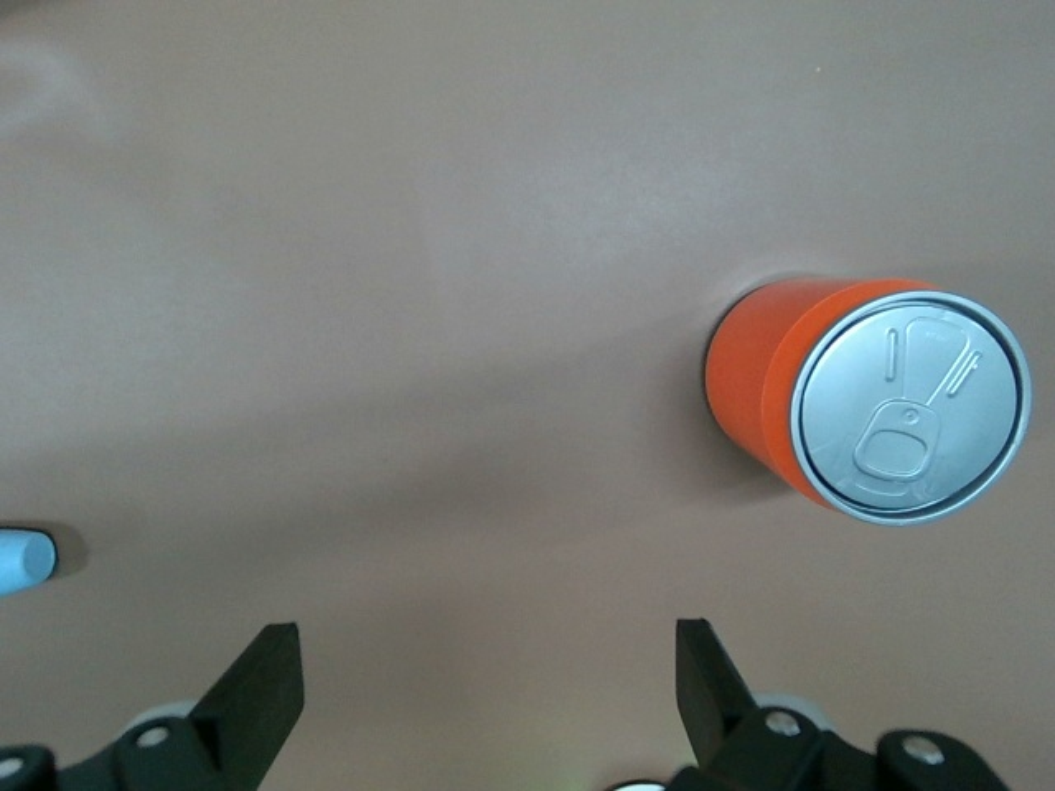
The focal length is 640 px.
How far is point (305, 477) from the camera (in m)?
0.669
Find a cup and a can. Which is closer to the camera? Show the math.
Cup: at (25, 561), depth ≈ 63.5 cm
Can: at (874, 406), depth ≈ 43.4 cm
Compare the depths: 43.4 < 63.5
Closer: can
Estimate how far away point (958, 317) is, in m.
0.421
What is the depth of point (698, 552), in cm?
67.8
